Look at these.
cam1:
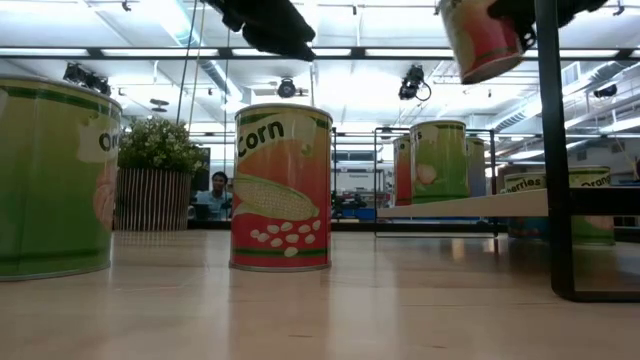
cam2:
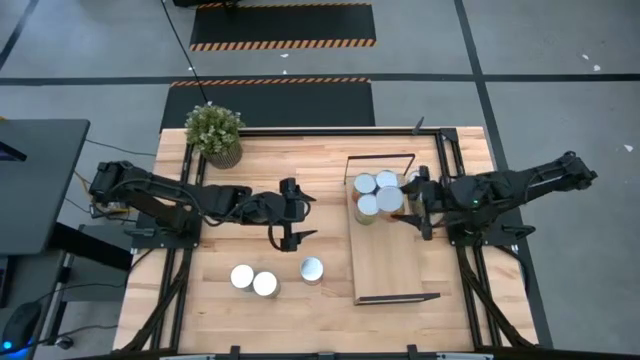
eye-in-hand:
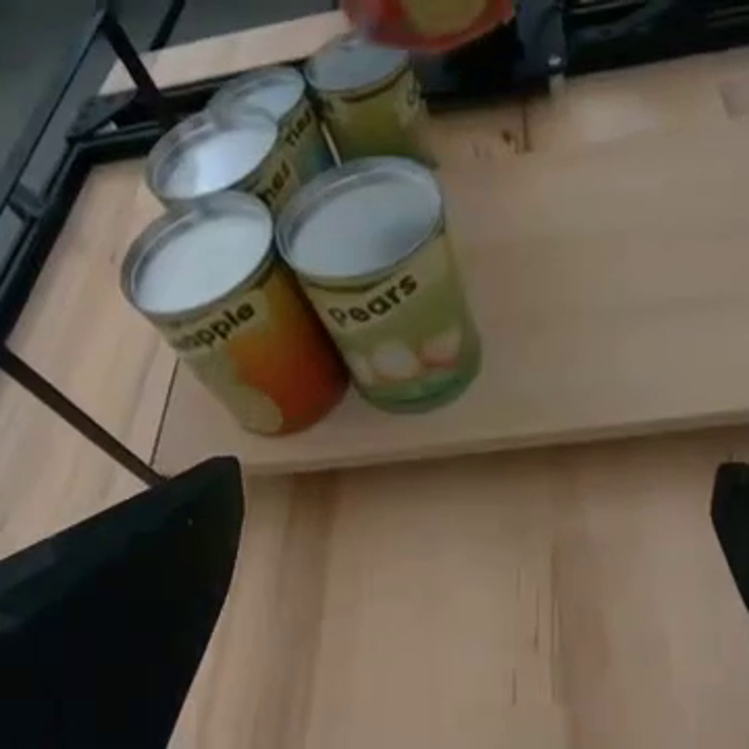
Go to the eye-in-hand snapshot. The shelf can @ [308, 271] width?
62 mm.
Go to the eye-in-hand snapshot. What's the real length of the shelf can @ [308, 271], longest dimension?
115 mm.
